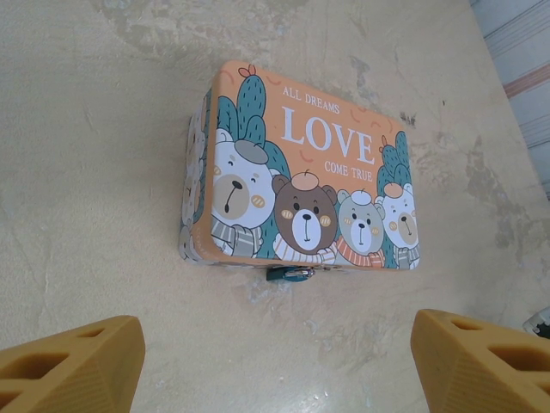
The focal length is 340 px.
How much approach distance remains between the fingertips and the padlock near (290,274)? 13.5 centimetres
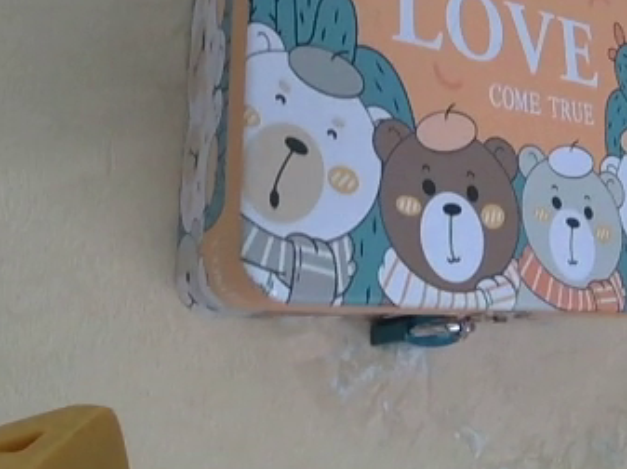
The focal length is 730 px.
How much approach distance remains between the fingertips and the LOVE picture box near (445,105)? 14.3 centimetres
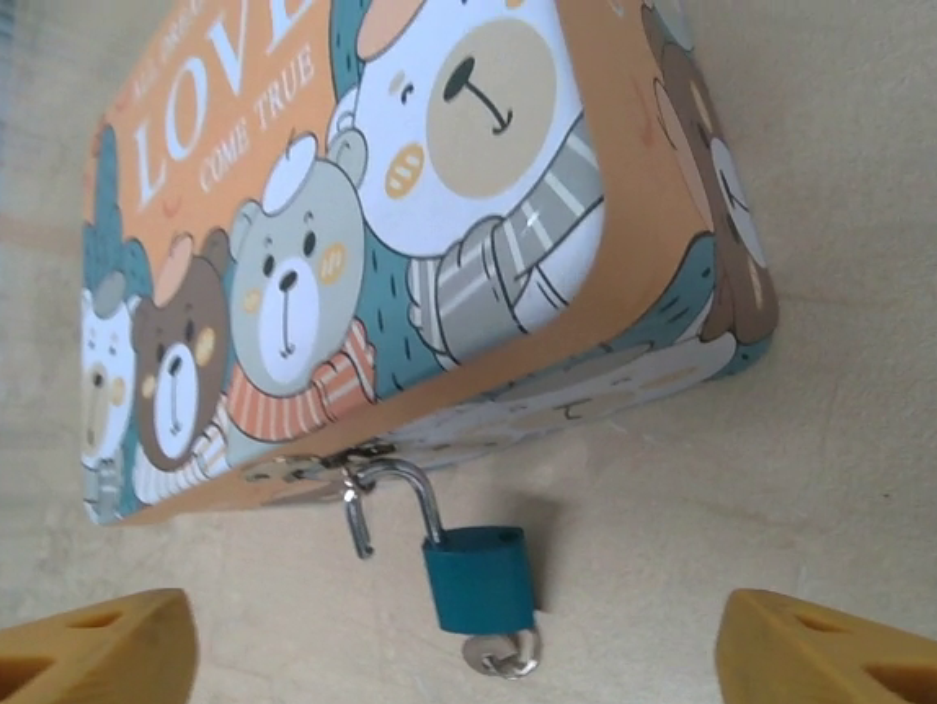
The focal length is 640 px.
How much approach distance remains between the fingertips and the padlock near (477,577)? 4.5 centimetres
